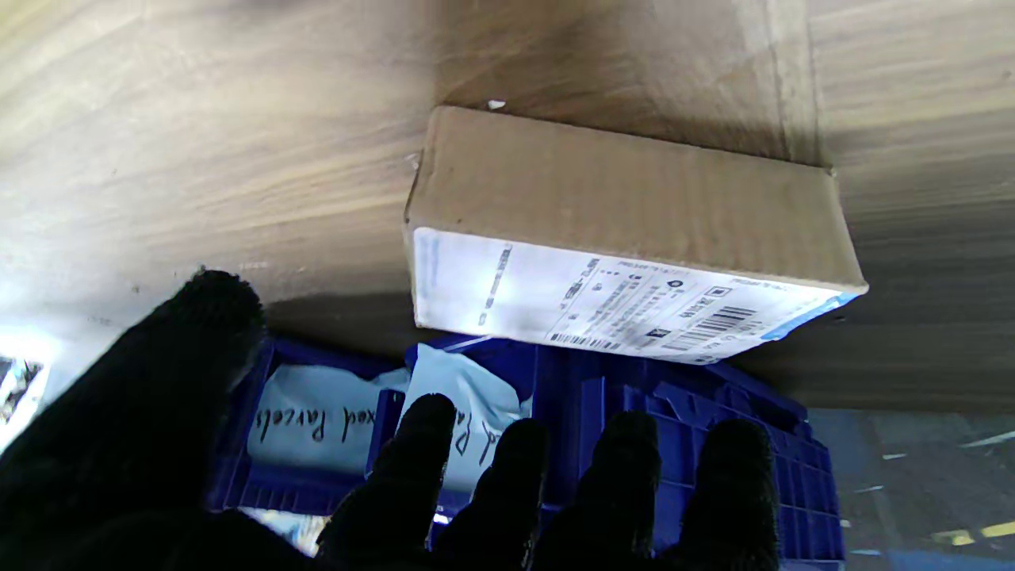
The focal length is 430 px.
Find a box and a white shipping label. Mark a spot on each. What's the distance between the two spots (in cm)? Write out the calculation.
Box: pixel (611, 243), depth: about 11.2 cm
White shipping label: pixel (502, 288), depth: about 13.4 cm
Gap in the image plane: about 3.0 cm
Depth gap = 13.4 - 11.2 = 2.2 cm
Straight-line distance = sqrt(gap in the image plane^2 + depth gap^2) = sqrt(3.0^2 + 2.2^2) = 3.7 cm
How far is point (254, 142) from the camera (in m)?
0.16
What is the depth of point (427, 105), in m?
0.13
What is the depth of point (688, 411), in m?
0.21
